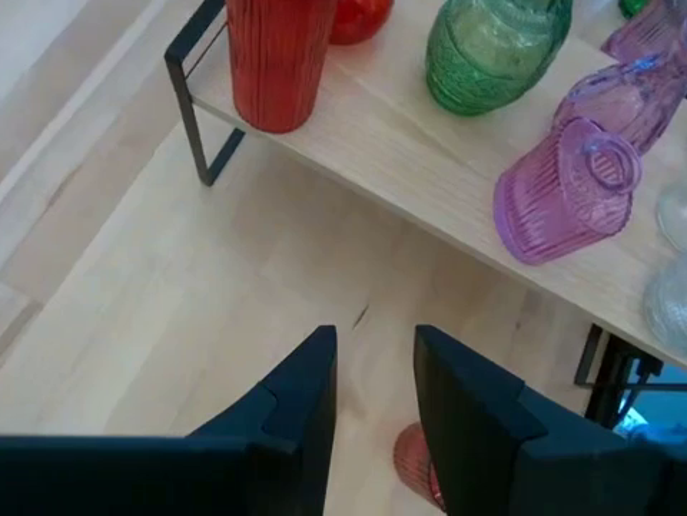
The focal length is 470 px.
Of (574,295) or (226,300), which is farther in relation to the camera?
(226,300)

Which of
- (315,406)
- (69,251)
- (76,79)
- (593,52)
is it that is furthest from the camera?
(76,79)

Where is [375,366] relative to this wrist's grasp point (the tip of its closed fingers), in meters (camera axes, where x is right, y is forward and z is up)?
(0.022, 0.306, -0.077)

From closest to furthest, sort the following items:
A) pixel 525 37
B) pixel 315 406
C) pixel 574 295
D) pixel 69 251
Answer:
pixel 315 406 < pixel 525 37 < pixel 574 295 < pixel 69 251

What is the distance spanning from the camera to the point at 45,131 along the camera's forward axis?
408 mm

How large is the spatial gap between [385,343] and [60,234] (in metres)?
0.300

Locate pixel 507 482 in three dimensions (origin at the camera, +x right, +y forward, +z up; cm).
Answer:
(2.2, 6.2, -3.0)

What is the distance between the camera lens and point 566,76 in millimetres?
343

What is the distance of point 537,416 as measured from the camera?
0.212 feet

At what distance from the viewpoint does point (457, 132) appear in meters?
0.315

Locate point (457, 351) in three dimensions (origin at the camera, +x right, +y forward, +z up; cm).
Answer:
(2.2, 9.0, -1.8)

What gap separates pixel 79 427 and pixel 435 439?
14.36 inches

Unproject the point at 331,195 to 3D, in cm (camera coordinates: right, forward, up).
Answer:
(-1.2, 44.8, 6.0)

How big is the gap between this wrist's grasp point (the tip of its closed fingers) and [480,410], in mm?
43

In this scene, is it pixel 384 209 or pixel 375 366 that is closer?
pixel 375 366

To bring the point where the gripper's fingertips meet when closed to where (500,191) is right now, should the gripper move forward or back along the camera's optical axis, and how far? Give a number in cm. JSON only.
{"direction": "forward", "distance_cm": 19.1}

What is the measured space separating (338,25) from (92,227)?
0.269m

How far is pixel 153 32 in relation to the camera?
45.3 centimetres

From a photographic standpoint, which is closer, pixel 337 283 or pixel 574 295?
pixel 574 295

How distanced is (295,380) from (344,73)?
0.273 meters

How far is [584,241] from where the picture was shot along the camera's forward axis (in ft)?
0.814

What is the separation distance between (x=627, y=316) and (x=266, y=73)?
27.0 centimetres

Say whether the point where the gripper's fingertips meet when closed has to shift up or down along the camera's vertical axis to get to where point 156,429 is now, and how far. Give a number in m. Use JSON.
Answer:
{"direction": "down", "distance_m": 0.118}

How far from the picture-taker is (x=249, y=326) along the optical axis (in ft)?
1.321

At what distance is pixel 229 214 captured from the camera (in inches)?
16.68

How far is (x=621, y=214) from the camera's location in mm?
233

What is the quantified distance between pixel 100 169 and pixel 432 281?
0.323m
